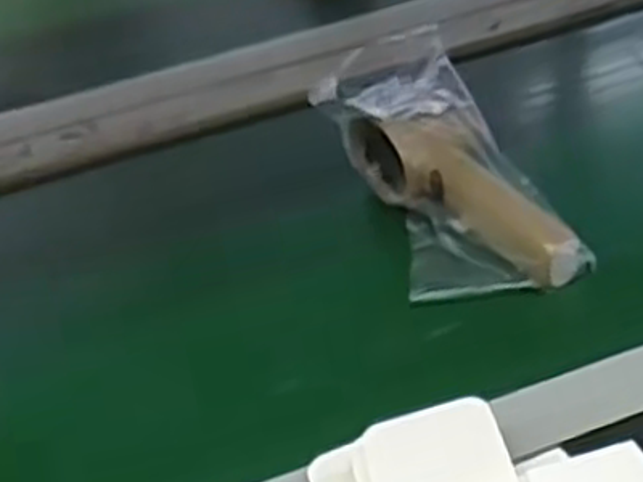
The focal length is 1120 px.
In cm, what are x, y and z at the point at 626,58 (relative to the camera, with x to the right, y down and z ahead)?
(20.6, -12.3, 74.7)

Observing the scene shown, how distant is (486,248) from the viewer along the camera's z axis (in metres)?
0.61

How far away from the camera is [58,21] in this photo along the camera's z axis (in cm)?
118.0

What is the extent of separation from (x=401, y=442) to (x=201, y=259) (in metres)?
0.44

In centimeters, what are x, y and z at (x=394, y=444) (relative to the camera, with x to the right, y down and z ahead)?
(3.1, 8.6, 47.0)

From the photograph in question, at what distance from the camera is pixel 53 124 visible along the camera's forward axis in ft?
2.56

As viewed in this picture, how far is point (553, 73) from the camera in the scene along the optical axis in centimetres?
74.4

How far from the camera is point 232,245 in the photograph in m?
0.89

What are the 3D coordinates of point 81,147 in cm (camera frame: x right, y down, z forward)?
(-15.6, -6.1, 76.2)

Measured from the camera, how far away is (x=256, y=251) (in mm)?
892

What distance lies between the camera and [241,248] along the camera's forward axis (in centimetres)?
89.1

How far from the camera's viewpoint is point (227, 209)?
887 mm

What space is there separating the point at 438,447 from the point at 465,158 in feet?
0.66

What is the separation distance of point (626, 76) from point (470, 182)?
184 mm

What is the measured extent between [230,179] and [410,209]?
267 mm

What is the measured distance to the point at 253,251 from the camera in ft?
2.93

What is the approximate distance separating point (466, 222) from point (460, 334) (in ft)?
0.21

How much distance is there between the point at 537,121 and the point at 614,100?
0.05 meters
